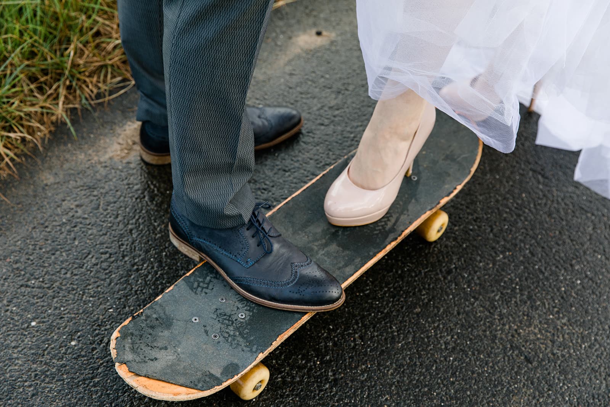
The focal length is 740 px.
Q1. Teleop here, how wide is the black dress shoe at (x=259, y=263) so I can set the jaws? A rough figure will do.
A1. ~111 millimeters

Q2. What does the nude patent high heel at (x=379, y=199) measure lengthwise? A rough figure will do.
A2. ~241 millimeters

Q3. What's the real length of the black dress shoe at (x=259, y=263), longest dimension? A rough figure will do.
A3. ~287 millimeters

